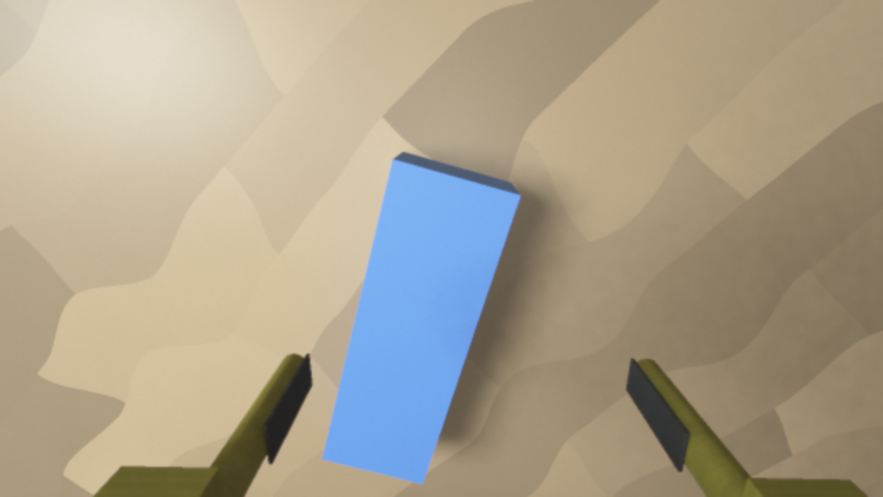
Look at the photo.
Q1. Along the approach direction, how far must the gripper still advance to reach the block, in cm? Just the number.
A1. 6.2

Q2. Does the spot at pixel (865, 309) appear on the left or right relative to the tool tip?
A2. right

Q3. How far must I push the gripper forward so the fingertips line up with the spot at pixel (802, 420), in cm? Just the number.
A3. 9.0

Q4. Measure the sideways offset of the block from the jaws. Measure in cm. Just the number. Positive means right.
A4. -1.9

Q5. The gripper needs to line up with the spot at pixel (497, 424); what side-to-side move does that take, in cm? Just the number. Positive means right.
A5. +2.1

Q6. What's the approach-axis offset to the spot at pixel (497, 424) from the fingertips, in cm? Just the number.
A6. 9.3

Q7. how far in front of the tool tip is the spot at pixel (865, 309), along the approach
Measure in cm. Just the number.
A7. 8.9

Q8. Up or down from the gripper's aim in the wrist cam: how far to the spot at pixel (497, 424), in cm? Just the number. Use signs: + is up.
A8. -9.5

